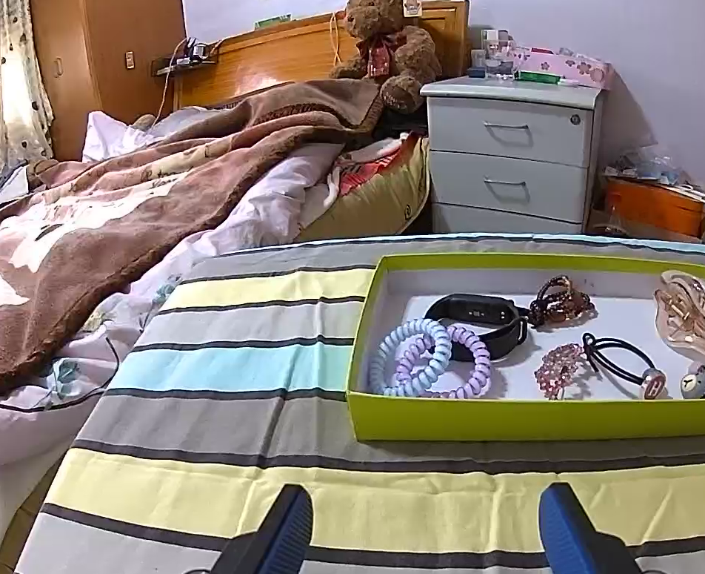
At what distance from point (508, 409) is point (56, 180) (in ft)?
6.455

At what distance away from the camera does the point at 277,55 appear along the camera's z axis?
65.07 inches

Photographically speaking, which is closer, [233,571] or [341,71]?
[233,571]

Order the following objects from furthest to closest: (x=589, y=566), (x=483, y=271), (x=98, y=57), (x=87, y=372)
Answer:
1. (x=98, y=57)
2. (x=87, y=372)
3. (x=483, y=271)
4. (x=589, y=566)

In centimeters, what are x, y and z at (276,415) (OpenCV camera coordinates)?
(-4.5, 7.2, 25.3)

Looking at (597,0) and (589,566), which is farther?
(597,0)

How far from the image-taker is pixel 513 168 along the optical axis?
38.71 inches

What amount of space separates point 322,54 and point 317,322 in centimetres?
152.6

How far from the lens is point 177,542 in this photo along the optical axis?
188 millimetres

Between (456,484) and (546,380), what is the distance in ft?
0.281

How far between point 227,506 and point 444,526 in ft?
0.355

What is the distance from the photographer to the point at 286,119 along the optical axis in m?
1.030

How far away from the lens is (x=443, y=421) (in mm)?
210

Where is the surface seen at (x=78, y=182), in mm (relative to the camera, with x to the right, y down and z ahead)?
(-953, -402, 1348)

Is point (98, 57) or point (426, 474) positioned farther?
point (98, 57)

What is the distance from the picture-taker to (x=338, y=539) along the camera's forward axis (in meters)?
0.181

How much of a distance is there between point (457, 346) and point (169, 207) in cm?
77.5

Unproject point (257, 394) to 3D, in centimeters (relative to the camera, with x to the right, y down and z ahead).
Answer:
(-6.0, 6.4, 27.4)

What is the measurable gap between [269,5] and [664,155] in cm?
158.9

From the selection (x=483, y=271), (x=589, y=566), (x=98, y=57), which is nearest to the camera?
(x=589, y=566)

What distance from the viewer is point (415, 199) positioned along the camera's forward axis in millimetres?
1094

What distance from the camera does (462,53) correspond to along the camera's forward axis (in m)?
1.245

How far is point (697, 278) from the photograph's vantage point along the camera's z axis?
0.264 metres
